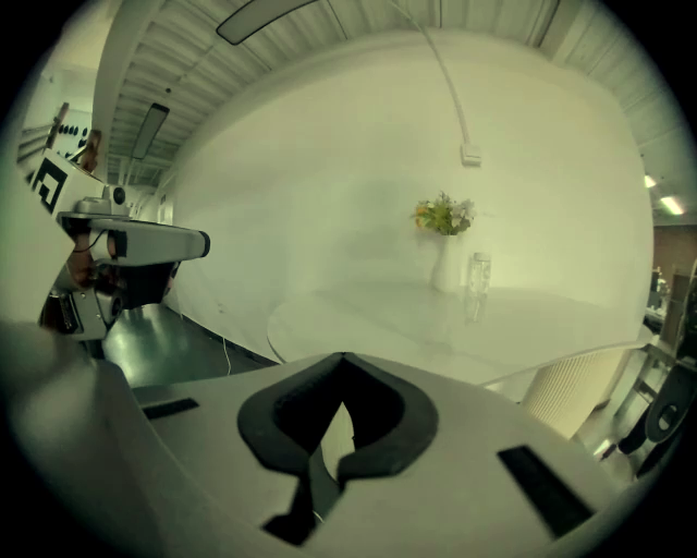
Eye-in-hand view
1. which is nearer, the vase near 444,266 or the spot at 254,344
The vase near 444,266
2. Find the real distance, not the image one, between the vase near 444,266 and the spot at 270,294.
969 mm
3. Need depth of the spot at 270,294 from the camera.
994 mm
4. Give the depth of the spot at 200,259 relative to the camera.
1259 mm
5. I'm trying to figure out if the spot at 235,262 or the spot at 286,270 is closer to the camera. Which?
The spot at 286,270
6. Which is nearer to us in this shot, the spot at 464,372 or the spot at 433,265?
The spot at 464,372
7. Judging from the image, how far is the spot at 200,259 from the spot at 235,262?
603 mm
